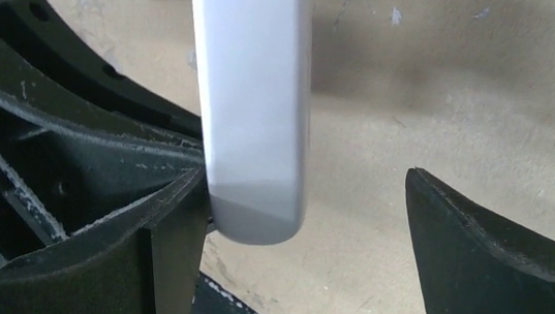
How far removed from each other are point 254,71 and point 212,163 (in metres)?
0.030

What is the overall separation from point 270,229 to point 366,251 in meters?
0.127

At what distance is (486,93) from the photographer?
0.172 m

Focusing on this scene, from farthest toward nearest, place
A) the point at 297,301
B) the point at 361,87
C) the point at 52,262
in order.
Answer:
the point at 297,301 → the point at 361,87 → the point at 52,262

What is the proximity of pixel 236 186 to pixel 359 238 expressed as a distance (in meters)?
0.137

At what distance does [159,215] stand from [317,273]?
0.630 feet

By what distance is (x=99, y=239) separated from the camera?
90 millimetres

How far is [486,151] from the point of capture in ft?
0.589

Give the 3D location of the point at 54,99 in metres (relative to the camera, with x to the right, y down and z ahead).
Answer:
(-0.072, -0.019, 0.149)

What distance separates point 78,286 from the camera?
2.74 inches

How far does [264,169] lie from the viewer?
0.407 feet

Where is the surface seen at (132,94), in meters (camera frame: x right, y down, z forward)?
(-0.055, -0.024, 0.174)

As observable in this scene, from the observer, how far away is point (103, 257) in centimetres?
7.9

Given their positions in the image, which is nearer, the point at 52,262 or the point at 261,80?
the point at 52,262

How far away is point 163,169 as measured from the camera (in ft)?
0.539

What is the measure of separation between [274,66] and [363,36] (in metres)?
0.106

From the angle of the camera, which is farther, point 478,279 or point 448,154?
point 448,154

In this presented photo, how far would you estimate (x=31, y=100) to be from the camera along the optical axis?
0.144 meters

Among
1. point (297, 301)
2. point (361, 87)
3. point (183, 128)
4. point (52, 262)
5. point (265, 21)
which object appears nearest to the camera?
point (52, 262)

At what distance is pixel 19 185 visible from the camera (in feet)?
0.497

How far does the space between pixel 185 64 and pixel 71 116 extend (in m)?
0.162

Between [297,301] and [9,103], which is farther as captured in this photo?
[297,301]

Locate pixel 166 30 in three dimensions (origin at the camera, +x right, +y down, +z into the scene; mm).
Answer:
(-74, -86, 306)
